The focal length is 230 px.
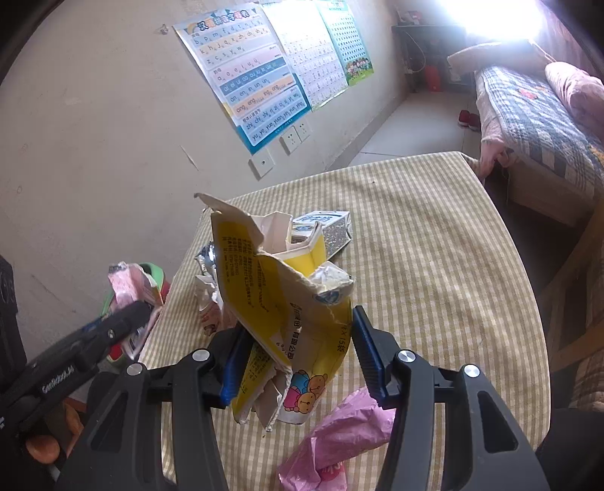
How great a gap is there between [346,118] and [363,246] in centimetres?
111.1

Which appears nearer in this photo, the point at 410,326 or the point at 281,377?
the point at 281,377

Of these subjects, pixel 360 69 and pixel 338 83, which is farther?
pixel 360 69

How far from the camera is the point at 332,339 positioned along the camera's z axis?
10.2 cm

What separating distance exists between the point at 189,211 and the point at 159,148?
226 millimetres

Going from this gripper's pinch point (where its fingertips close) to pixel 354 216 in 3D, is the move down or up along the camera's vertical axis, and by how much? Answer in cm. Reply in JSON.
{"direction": "up", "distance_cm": 9.0}

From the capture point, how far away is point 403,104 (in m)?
1.523

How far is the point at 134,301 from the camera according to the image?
13.3cm

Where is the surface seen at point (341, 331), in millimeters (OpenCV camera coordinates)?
(18, 35, 102)

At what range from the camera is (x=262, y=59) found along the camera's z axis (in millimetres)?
634

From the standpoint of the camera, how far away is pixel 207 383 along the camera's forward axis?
2.50 inches

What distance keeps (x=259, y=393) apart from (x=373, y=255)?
0.217 m

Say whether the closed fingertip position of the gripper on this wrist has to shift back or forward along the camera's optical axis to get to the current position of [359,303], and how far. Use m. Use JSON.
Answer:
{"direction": "forward", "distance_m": 0.109}

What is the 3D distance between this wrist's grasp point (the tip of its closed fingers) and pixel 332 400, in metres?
0.118

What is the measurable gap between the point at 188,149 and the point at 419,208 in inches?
25.33

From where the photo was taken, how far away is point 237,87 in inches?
24.45

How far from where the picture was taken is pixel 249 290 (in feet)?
0.292

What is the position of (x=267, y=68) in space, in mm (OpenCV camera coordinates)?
(-133, -710, 668)

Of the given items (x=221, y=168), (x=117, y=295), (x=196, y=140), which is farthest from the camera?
(x=221, y=168)

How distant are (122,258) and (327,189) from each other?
23.47 inches

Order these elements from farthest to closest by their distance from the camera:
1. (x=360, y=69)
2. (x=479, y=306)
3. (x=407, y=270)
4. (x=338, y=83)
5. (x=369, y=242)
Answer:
(x=360, y=69), (x=338, y=83), (x=369, y=242), (x=407, y=270), (x=479, y=306)

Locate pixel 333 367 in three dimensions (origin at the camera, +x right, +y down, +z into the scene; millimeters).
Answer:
(15, 55, 104)

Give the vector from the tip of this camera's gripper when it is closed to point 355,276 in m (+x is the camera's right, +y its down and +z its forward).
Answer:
(0.060, -0.012, 0.132)

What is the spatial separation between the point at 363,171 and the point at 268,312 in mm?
348

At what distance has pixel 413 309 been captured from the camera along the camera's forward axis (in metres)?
0.210

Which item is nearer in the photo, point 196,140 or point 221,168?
point 196,140

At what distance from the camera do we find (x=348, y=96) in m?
1.058
